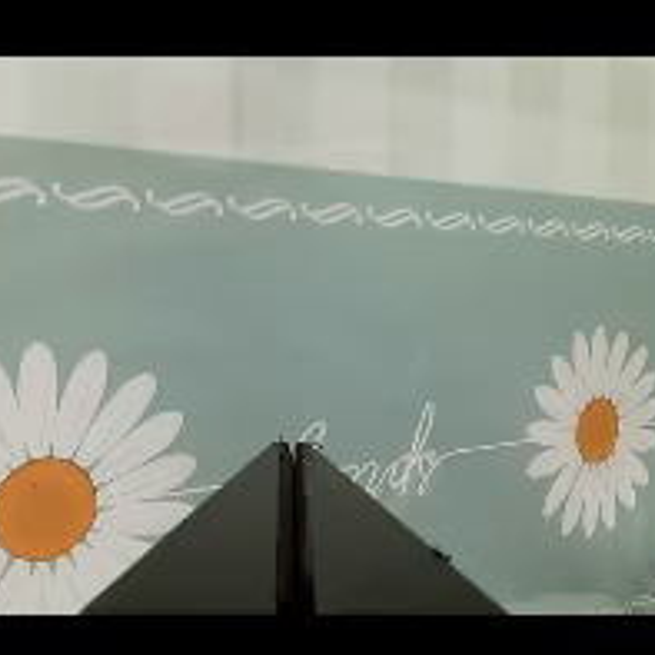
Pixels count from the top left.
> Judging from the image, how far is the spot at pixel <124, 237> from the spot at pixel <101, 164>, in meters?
Roughly 0.027 meters in a straight line.
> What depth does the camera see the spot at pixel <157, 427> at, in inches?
That's 12.0 inches.
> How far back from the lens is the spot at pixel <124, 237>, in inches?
Estimated at 11.6 inches.
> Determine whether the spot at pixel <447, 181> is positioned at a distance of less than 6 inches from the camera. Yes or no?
No.
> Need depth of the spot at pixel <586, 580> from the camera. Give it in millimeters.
The spot at pixel <586, 580> sits about 467 millimeters away.
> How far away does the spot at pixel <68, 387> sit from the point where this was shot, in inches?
Roughly 11.2 inches from the viewpoint.
